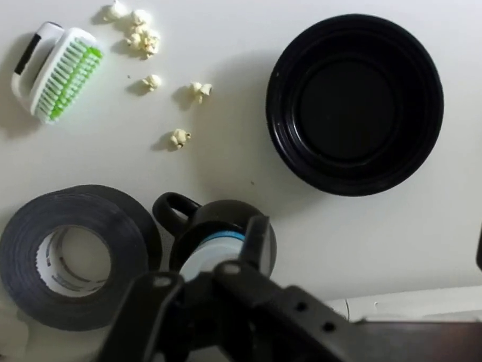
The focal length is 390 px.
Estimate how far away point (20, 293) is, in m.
0.410
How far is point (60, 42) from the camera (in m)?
0.391
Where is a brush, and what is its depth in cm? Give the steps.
Pixel: (66, 72)
Edge pixels: (26, 108), (81, 29)
Size in pixels = √((81 − 26)² + (108 − 29)²) = 96 px
True size ≈ 10.1 cm
Distance = focal length × true size / size in pixels = 390 × 10.1 / 96 = 41.0 cm
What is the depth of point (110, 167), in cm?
44.5
